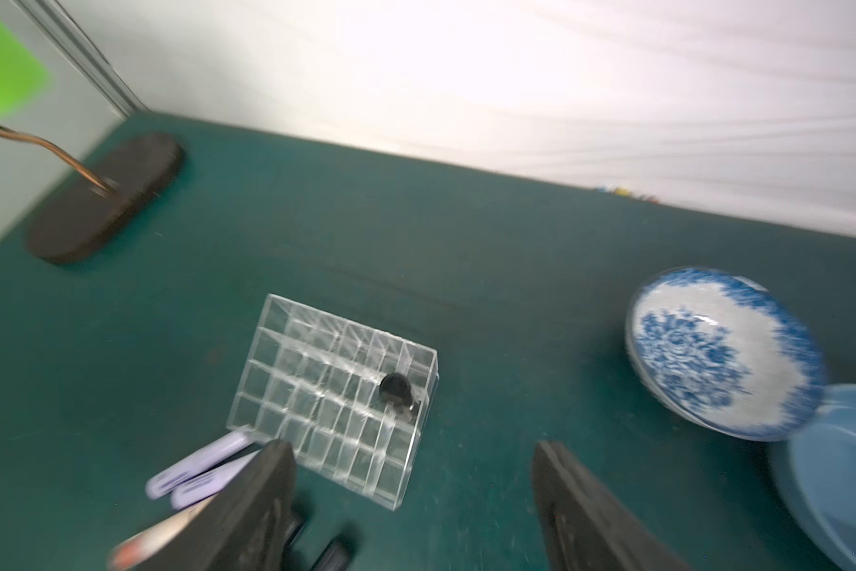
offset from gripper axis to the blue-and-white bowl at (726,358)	26 cm right / 9 cm down
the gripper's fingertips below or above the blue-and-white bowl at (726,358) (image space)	below
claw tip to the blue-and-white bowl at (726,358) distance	31 cm
